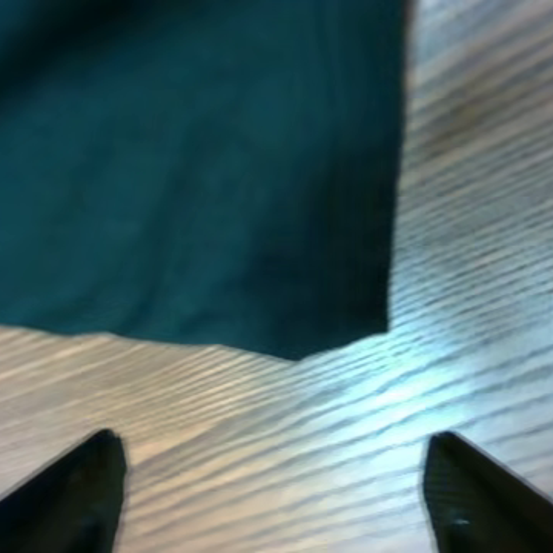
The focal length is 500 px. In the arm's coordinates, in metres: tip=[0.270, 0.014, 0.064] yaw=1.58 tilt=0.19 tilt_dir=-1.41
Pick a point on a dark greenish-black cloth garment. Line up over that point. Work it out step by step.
Dark greenish-black cloth garment: at (85, 166)
Spot straight below the gripper: (319, 281)
Offset right in the picture ≈ -0.078 m
Offset up in the picture ≈ 0.033 m
Picture right, in the arm's axes = (cos(yaw), sin(yaw)) = (cos(1.58), sin(1.58)) = (-0.009, 1.000)
Picture up, in the arm's axes = (-sin(yaw), cos(yaw)) = (-1.000, -0.009)
Move = offset right * picture right + offset up * picture up = -0.078 * (-0.009, 1.000) + 0.033 * (-1.000, -0.009) = (-0.032, -0.078) m
New position = tip + move = (0.270, 0.014) + (-0.032, -0.078) = (0.238, -0.064) m
Length of the move = sqrt((-0.032)^2 + (-0.078)^2) = 0.084 m
Lined up before moving (within 0.02 m)? 0.084 >= 0.02, so no
